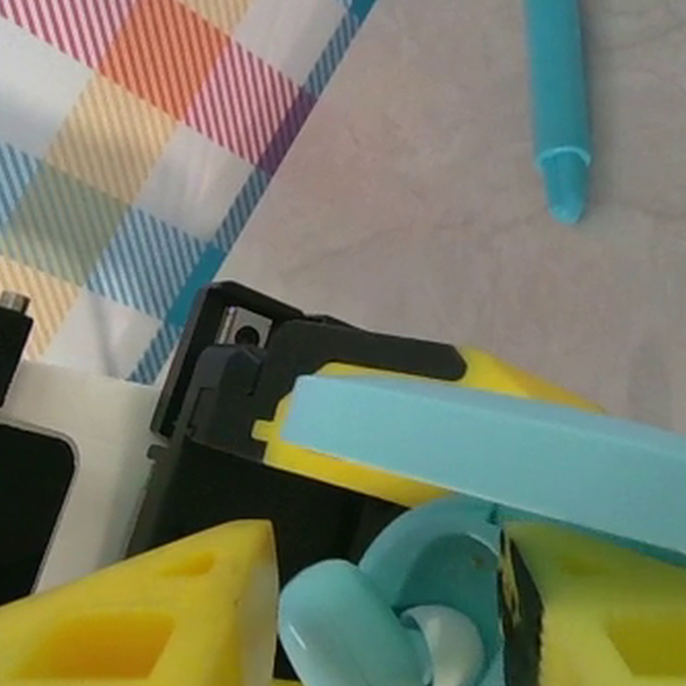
> If a robot asked for the item further right, in the camera's view, chose wrongly, which did it take, the earbud at x=353, y=654 or the lid at x=549, y=472? Format: JSON
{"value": "the earbud"}
> Would the claim 'the earbud at x=353, y=654 sits to the left of the lid at x=549, y=472 from the camera's view' be accurate? Format: JSON
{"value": "yes"}
> If a printer prints this photo starting from its bottom edge, which of the lid at x=549, y=472 or the earbud at x=353, y=654 gets printed first? Format: JSON
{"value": "the earbud"}
> Suppose the image is rotated 180 degrees. Which of the lid at x=549, y=472 or the earbud at x=353, y=654 would end up nearer the bottom edge? Format: JSON
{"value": "the lid"}
